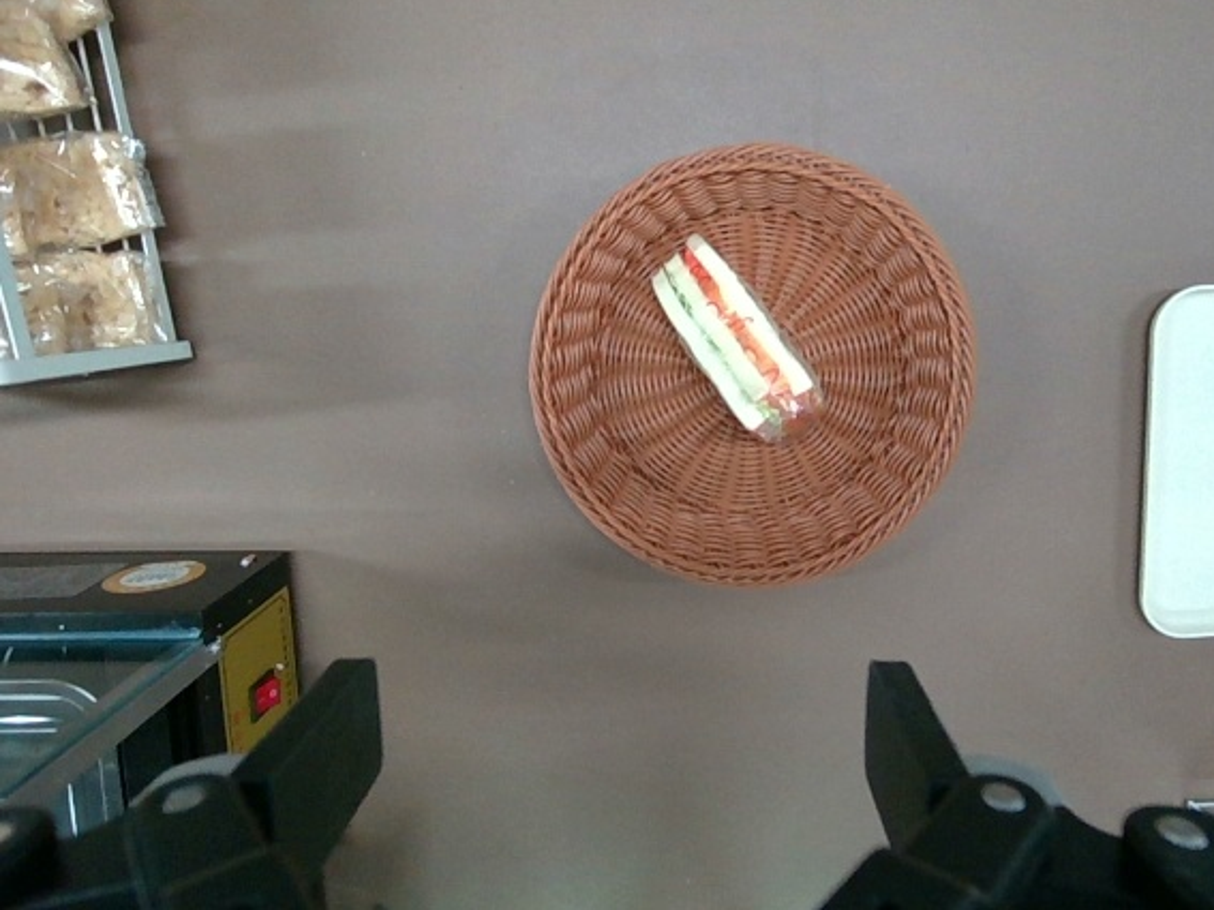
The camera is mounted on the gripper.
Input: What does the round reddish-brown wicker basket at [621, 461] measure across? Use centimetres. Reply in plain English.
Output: In reality, the round reddish-brown wicker basket at [621, 461] is 29.4 centimetres wide.
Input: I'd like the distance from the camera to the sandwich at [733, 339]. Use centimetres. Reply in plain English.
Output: From the lens, the sandwich at [733, 339] is about 50.1 centimetres away.
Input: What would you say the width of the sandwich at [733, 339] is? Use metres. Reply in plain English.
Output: The sandwich at [733, 339] is approximately 0.050 metres in width.
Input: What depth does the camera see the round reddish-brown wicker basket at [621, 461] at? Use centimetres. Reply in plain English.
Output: Seen from the camera, the round reddish-brown wicker basket at [621, 461] lies at a depth of 59.5 centimetres.
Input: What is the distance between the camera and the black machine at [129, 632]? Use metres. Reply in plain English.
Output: The distance from the camera to the black machine at [129, 632] is 0.503 metres.
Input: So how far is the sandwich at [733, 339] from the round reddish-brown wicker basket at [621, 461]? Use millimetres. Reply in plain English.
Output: The vector from the sandwich at [733, 339] to the round reddish-brown wicker basket at [621, 461] has a length of 144 millimetres.
